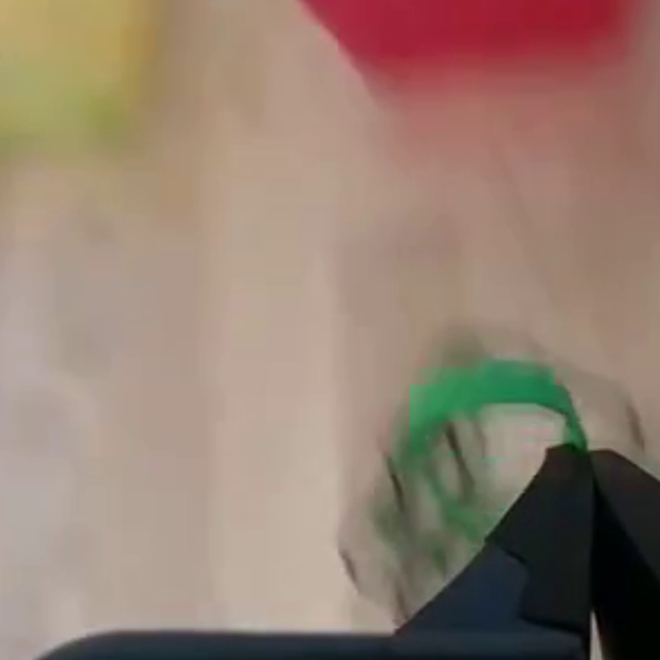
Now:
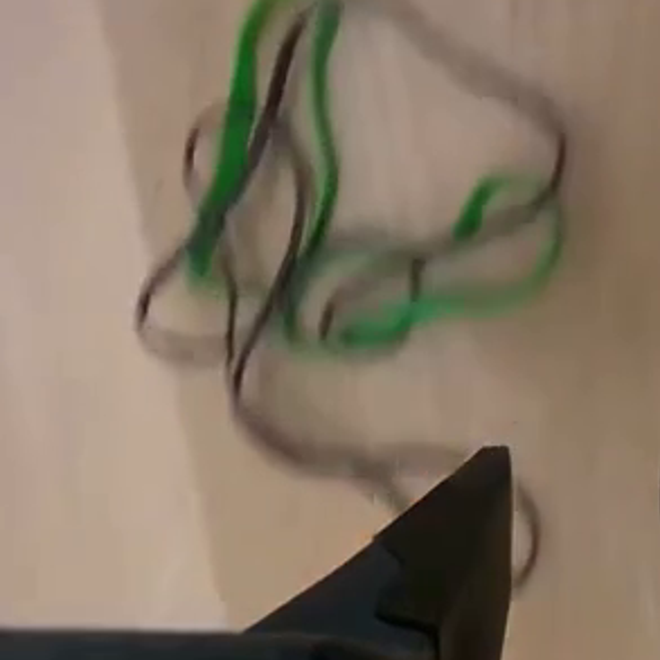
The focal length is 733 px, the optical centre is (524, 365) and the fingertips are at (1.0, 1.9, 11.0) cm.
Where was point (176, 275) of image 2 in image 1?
[362, 522]
